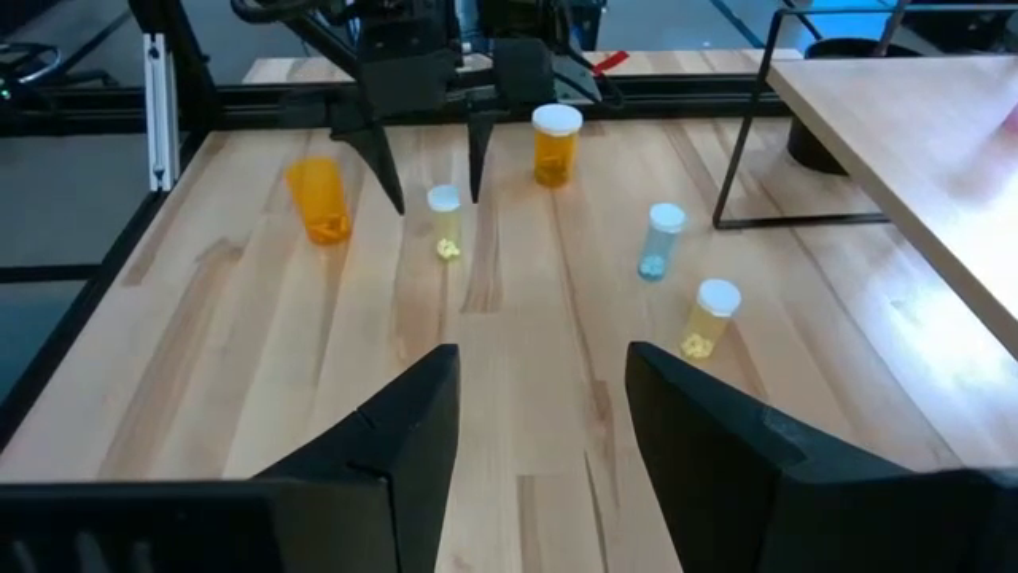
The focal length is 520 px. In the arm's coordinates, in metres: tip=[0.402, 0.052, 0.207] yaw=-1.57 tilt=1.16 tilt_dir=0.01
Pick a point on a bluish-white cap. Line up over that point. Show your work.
Bluish-white cap: at (665, 214)
Where the gripper would land: below the image
Error right in the image ≈ 0.106 m
Error up in the image ≈ 0.250 m
Image right, in the arm's axes = (cos(yaw), sin(yaw)) = (cos(-1.57), sin(-1.57)) = (0.001, -1.000)
Image up, in the arm's axes = (-sin(yaw), cos(yaw)) = (1.000, 0.001)
Move = error right * image right + error up * image up = 0.106 * (0.001, -1.000) + 0.250 * (1.000, 0.001) = (0.250, -0.106) m
New position = tip + move = (0.402, 0.052) + (0.250, -0.106) = (0.652, -0.054) m
Distance to move = sqrt(0.250^2 + (-0.106)^2) = 0.272 m
Lined up already (within 0.02 m)? 0.272 >= 0.02, so no
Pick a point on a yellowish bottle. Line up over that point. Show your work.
Yellowish bottle: at (557, 118)
Where the gripper would land: below the image
Error right in the image ≈ 0.033 m
Error up in the image ≈ 0.382 m
Image right, in the arm's axes = (cos(yaw), sin(yaw)) = (cos(-1.57), sin(-1.57)) = (0.001, -1.000)
Image up, in the arm's axes = (-sin(yaw), cos(yaw)) = (1.000, 0.001)
Move = error right * image right + error up * image up = 0.033 * (0.001, -1.000) + 0.382 * (1.000, 0.001) = (0.382, -0.033) m
New position = tip + move = (0.402, 0.052) + (0.382, -0.033) = (0.784, 0.019) m
Distance to move = sqrt(0.382^2 + (-0.033)^2) = 0.383 m
Lined up already (within 0.02 m)? 0.383 >= 0.02, so no
